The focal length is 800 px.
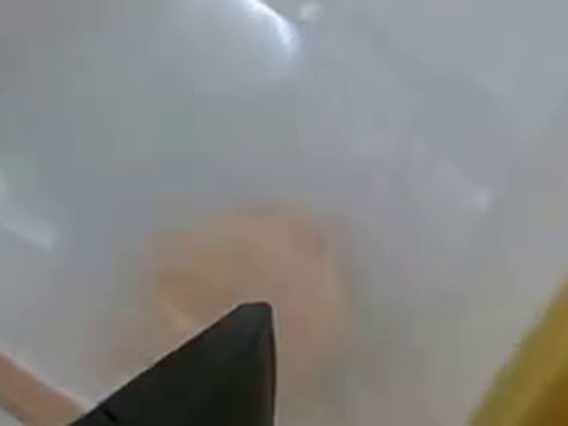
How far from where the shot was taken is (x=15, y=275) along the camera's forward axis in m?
0.196

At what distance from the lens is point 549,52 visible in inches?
7.77

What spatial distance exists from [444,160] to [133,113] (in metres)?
0.077

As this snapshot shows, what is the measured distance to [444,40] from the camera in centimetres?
19.6

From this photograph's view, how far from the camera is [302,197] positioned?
0.197m

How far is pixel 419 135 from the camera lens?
0.198 metres

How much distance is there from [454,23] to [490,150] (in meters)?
0.033

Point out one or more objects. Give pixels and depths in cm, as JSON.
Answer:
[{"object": "white bin", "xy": [179, 79], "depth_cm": 19.4}]

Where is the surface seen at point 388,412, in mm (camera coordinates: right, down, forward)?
(27, 51, 201)

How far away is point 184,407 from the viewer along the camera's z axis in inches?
2.96

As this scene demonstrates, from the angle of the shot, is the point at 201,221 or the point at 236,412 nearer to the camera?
the point at 236,412

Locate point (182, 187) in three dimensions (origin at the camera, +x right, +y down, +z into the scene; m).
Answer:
(-0.024, -0.006, 0.196)

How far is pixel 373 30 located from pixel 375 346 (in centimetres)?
7.9

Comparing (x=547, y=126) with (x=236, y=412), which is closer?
(x=236, y=412)

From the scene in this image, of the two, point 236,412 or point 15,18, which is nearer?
point 236,412

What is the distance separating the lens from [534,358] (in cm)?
20.2

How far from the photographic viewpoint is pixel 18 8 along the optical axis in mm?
192

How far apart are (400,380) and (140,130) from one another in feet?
0.293
